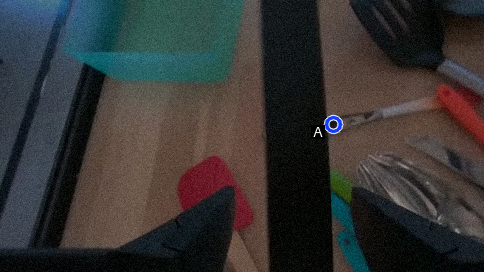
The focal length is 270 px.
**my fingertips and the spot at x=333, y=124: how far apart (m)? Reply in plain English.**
It's 0.196 m.

